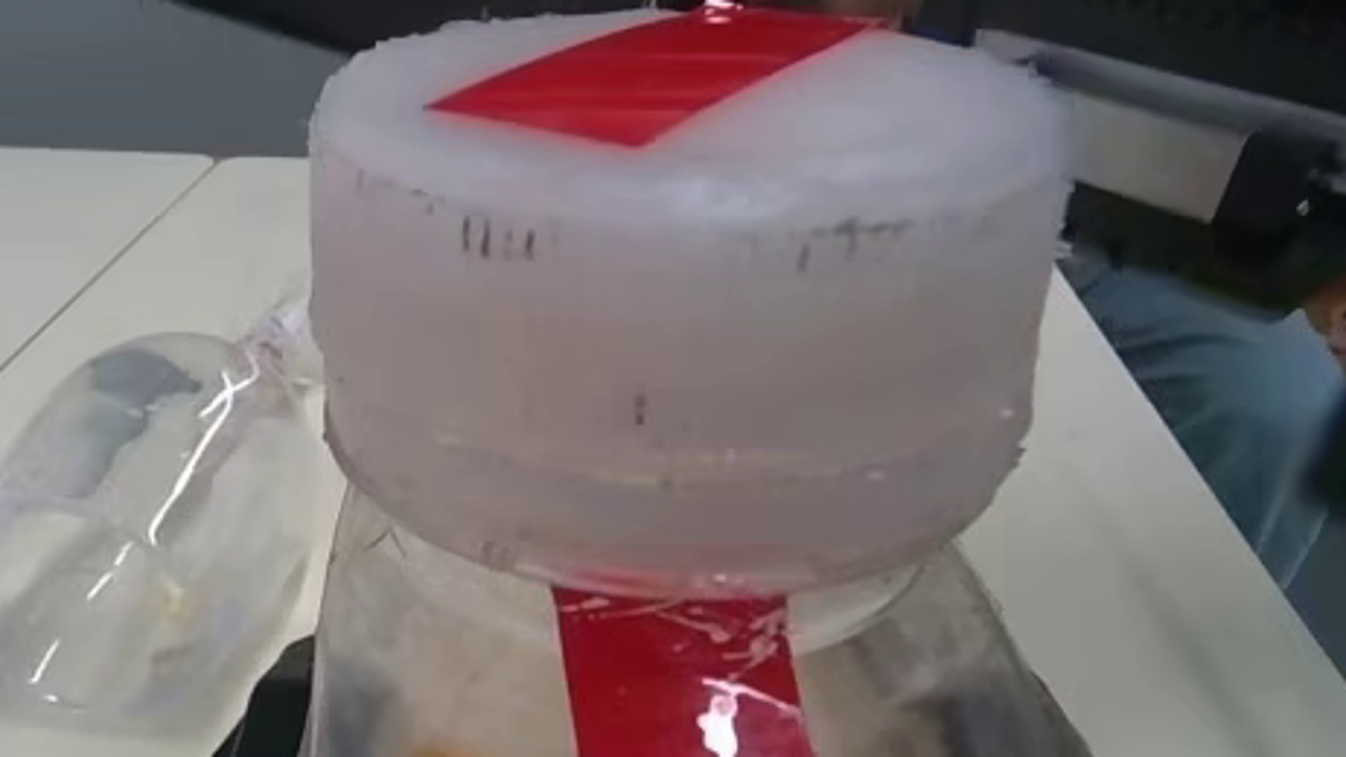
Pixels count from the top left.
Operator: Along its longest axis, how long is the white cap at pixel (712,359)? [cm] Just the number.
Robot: 4
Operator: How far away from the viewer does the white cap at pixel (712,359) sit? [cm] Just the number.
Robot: 5
